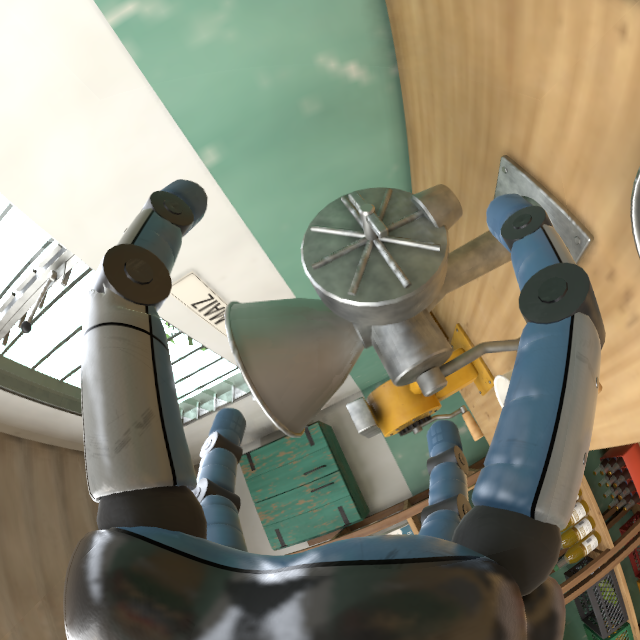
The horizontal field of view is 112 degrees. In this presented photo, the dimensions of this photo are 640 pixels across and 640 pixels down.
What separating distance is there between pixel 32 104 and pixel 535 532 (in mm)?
580

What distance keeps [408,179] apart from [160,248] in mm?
716

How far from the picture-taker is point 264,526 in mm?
1421

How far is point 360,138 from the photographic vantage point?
1.783 feet

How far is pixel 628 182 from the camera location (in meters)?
0.181

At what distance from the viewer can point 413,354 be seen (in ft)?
0.980

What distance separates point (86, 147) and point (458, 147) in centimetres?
57.2

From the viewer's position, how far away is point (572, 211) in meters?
0.277

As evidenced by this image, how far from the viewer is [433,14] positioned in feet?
0.880

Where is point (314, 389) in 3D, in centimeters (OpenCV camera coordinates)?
(-0.5, 6.9, 31.7)

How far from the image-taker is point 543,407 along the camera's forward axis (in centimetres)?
4.3

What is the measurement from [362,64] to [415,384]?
689 mm

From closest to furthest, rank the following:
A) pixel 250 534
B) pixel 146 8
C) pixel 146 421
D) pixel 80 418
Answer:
pixel 146 421 → pixel 146 8 → pixel 80 418 → pixel 250 534

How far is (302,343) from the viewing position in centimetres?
31.1

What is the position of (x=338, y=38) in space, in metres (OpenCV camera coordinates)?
(0.028, -0.428, 0.365)

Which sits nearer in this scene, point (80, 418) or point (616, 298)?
point (616, 298)

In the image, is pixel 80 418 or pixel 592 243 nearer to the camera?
pixel 592 243

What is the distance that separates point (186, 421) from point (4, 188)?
1211 mm

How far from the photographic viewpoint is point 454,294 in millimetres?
786

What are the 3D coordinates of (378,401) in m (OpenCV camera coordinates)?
(0.154, 0.215, 0.833)

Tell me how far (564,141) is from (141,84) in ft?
1.724

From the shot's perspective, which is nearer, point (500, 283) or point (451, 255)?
point (451, 255)

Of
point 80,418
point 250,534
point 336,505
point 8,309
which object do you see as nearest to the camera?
point 8,309
